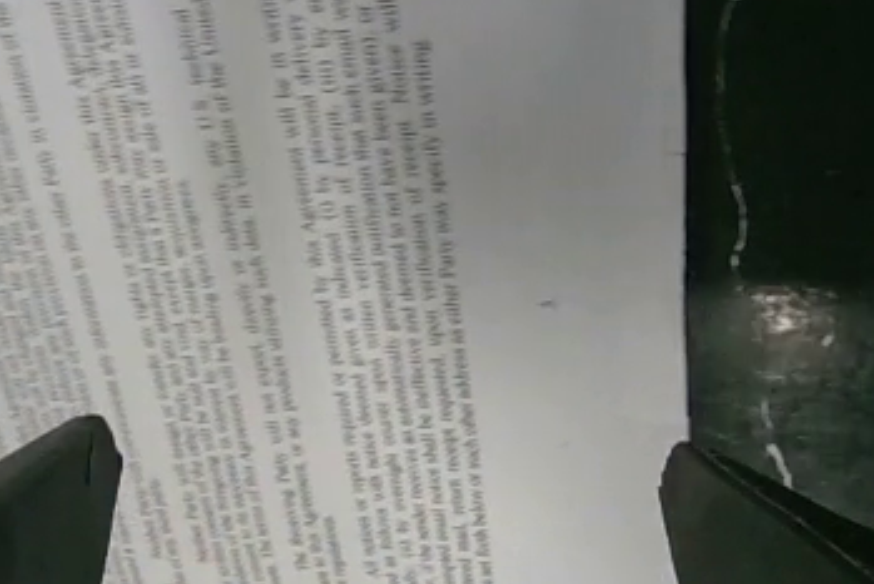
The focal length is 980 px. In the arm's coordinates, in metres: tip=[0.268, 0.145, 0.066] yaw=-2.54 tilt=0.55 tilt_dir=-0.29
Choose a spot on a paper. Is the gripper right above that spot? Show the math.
Paper: at (199, 86)
Going straight down, the gripper lands at: (469, 336)
Gap right in the image ≈ -0.054 m
Gap up in the image ≈ 0.045 m
Image right, in the arm's axes = (cos(yaw), sin(yaw)) = (cos(-2.54), sin(-2.54)) = (-0.824, -0.566)
Image up, in the arm's axes = (-sin(yaw), cos(yaw)) = (0.566, -0.824)
Move = gap right * image right + gap up * image up = -0.054 * (-0.824, -0.566) + 0.045 * (0.566, -0.824) = (0.070, -0.007) m
Target = tip + move = (0.268, 0.145) + (0.070, -0.007) = (0.338, 0.138) m
Distance to move = sqrt(0.070^2 + (-0.007)^2) = 0.070 m
Lined up (within 0.02 m)? 0.070 >= 0.02, so no
